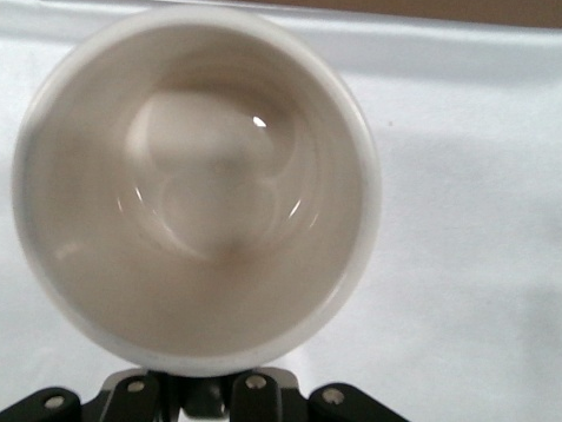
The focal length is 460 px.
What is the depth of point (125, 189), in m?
0.185
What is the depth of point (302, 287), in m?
0.162
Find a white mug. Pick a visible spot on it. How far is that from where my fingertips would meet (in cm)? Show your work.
Where the fingertips would meet: at (207, 345), depth ≈ 16.4 cm
White mug: at (196, 180), depth ≈ 19.7 cm
Ahead = object depth - fingertip depth = 19.7 - 16.4 = 3.3 cm
Right of the fingertips ≈ -0.7 cm
Down from the fingertips ≈ -5.9 cm
Distance = sqrt(ahead^2 + right^2 + down^2) = sqrt(3.3^2 + (-0.7)^2 + (-5.9)^2) = 6.8 cm
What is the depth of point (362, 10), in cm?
33.1
